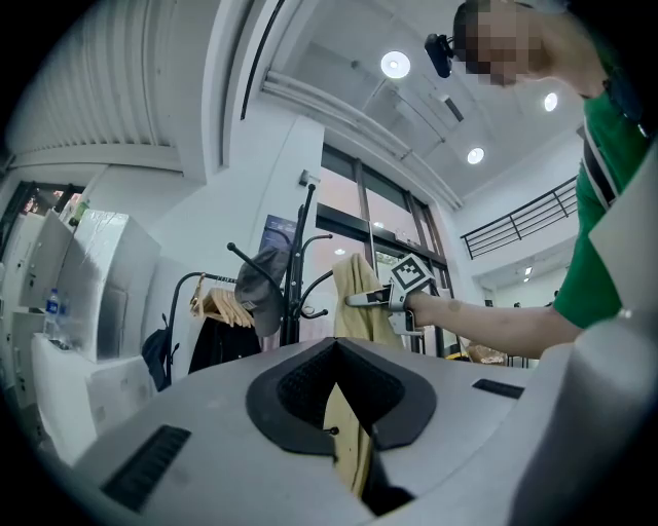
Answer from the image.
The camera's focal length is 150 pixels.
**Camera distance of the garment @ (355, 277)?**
It's 0.38 m away.

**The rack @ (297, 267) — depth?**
0.47 m from the camera.

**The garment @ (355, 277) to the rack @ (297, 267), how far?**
0.19 m or so.

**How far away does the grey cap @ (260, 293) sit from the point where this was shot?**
It's about 0.41 m away.

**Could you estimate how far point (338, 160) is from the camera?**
Approximately 2.62 m.

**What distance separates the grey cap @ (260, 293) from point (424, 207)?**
They're about 4.71 m apart.

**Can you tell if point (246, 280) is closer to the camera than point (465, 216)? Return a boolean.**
true

